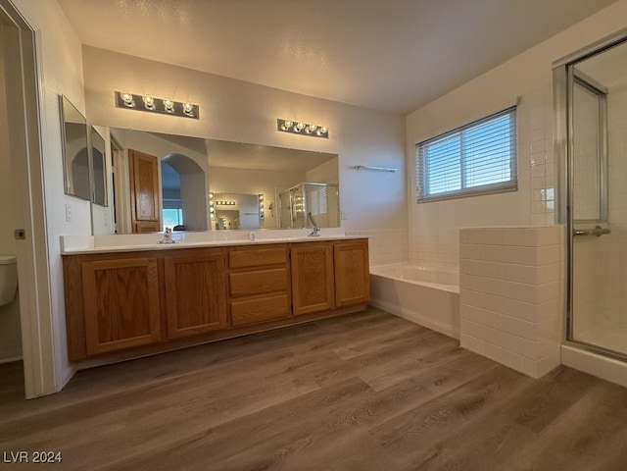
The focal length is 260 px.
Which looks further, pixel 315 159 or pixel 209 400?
pixel 315 159

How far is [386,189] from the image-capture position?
3.46 meters

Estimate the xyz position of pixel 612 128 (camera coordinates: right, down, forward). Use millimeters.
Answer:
(2211, -792, 1903)

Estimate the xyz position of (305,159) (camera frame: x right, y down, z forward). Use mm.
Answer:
(-96, -877, 2975)

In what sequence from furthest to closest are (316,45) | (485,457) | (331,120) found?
(331,120) > (316,45) > (485,457)

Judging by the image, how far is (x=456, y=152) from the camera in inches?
120

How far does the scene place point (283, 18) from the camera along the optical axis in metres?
1.85

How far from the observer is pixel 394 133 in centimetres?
351

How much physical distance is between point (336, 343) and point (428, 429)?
0.93m

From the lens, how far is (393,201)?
351 cm

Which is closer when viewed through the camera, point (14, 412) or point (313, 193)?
point (14, 412)

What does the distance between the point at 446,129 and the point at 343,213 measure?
1548mm

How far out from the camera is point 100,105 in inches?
83.9

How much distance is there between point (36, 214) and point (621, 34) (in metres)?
3.31

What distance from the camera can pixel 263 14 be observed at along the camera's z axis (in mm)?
1812

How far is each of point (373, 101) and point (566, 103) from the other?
1.93 meters

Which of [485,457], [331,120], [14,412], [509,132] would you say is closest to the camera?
[485,457]

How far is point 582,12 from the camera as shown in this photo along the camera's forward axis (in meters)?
1.88

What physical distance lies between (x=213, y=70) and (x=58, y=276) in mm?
2106

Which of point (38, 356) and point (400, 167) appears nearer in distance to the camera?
point (38, 356)

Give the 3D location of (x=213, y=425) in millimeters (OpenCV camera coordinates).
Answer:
(-465, 879, 1194)

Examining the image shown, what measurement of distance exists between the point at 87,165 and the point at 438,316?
3.09 meters

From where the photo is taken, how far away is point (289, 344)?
202cm
